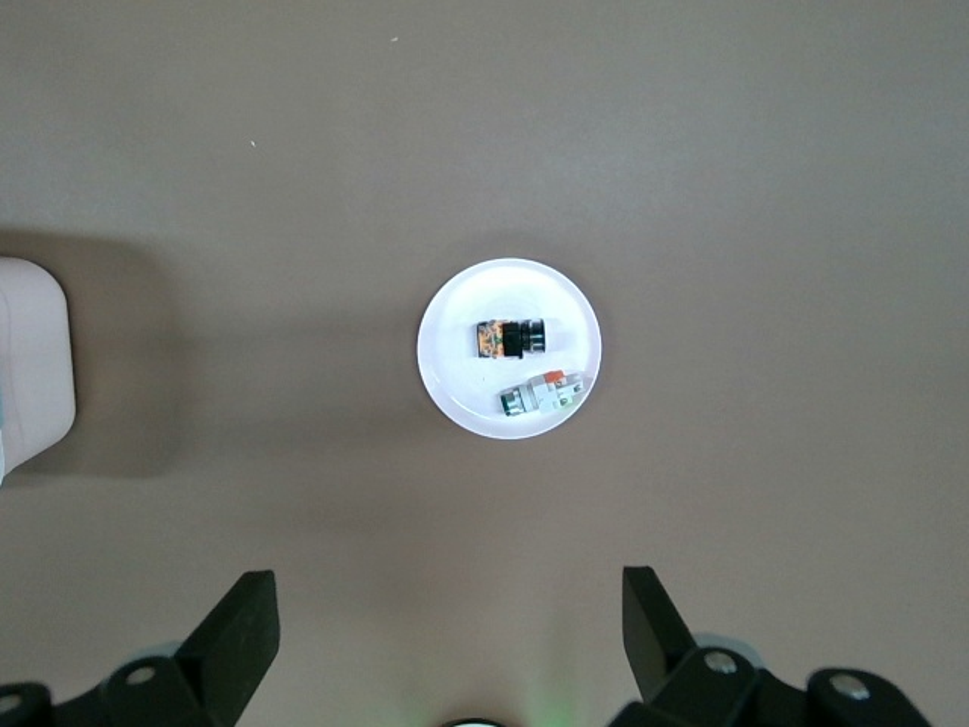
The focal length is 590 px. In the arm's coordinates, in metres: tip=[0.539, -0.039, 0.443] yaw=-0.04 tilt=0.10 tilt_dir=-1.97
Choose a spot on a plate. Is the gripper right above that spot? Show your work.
Plate: pixel (509, 288)
Spot straight below the gripper: (486, 338)
Gap right in the image ≈ 0.022 m
Gap up in the image ≈ 0.048 m
Image right, in the arm's axes = (cos(yaw), sin(yaw)) = (cos(-0.04), sin(-0.04)) = (0.999, -0.040)
Image up, in the arm's axes = (-sin(yaw), cos(yaw)) = (0.040, 0.999)
Move = gap right · image right + gap up · image up = 0.022 · (0.999, -0.040) + 0.048 · (0.040, 0.999) = (0.024, 0.047) m
Target = tip + move = (0.539, -0.039) + (0.024, 0.047) = (0.563, 0.008) m
Distance to move = √(0.024² + 0.047²) = 0.053 m
Lined up (within 0.02 m)? 0.053 ≥ 0.02, so no
